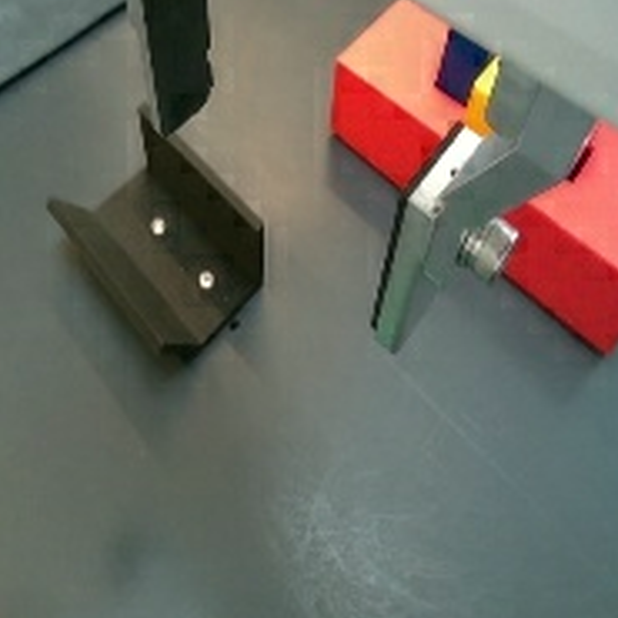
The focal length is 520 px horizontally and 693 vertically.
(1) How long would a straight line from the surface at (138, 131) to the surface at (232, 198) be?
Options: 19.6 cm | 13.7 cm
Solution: 13.7 cm
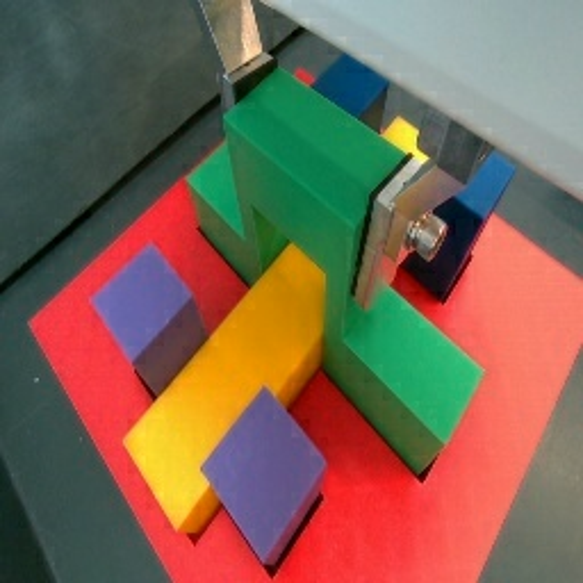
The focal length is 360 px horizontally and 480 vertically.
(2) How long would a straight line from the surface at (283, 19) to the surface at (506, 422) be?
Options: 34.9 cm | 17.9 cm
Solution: 34.9 cm
